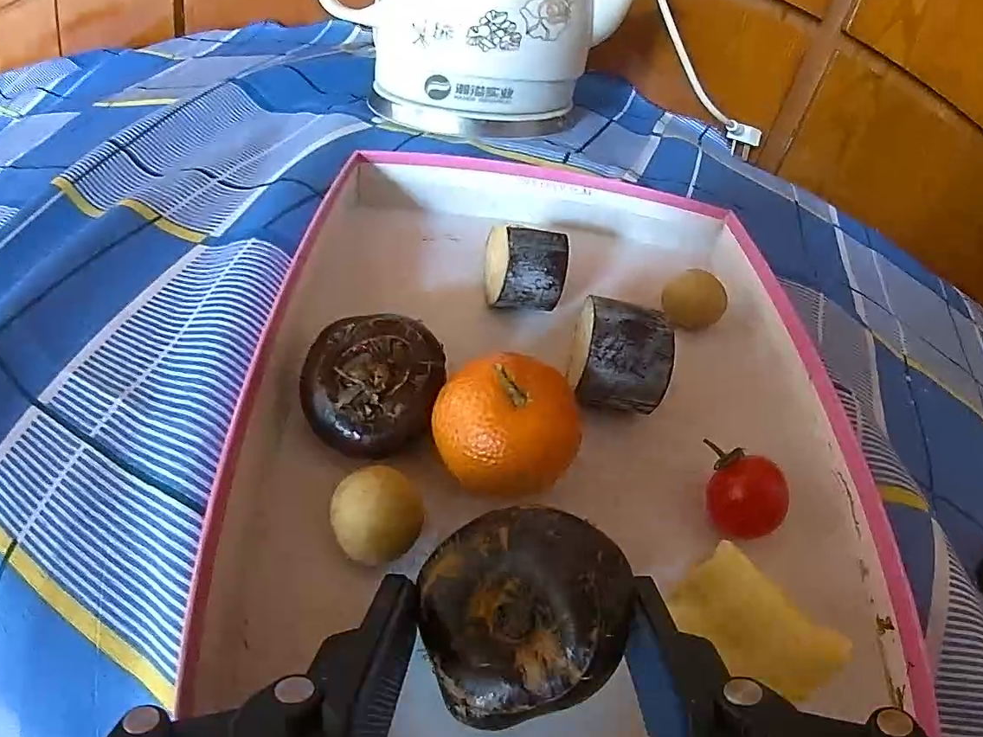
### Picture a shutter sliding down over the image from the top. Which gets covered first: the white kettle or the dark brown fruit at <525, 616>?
the white kettle

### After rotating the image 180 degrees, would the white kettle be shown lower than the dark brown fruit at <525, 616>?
yes

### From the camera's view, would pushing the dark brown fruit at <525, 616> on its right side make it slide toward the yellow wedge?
no

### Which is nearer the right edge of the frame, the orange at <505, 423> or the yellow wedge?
the yellow wedge

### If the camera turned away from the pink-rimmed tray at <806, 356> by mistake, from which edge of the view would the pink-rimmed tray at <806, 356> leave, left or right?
right

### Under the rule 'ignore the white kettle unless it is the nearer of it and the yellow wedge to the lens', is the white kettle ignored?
yes

